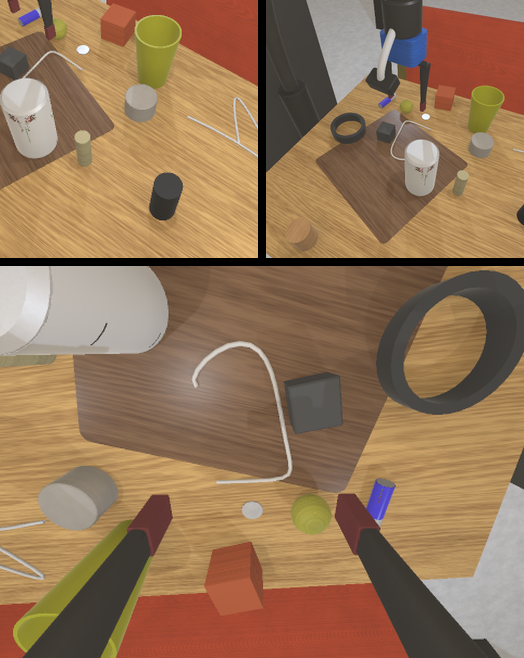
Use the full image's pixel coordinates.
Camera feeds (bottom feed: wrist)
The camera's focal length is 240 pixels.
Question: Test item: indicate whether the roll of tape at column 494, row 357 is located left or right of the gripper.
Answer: Right!

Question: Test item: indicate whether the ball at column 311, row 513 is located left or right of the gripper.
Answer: Right!

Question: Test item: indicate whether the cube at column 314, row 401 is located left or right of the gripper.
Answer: Right!

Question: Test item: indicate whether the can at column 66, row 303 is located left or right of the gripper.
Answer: Left!

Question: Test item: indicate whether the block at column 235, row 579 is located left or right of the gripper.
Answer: Left!

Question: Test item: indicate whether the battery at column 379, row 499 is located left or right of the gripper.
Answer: Right!

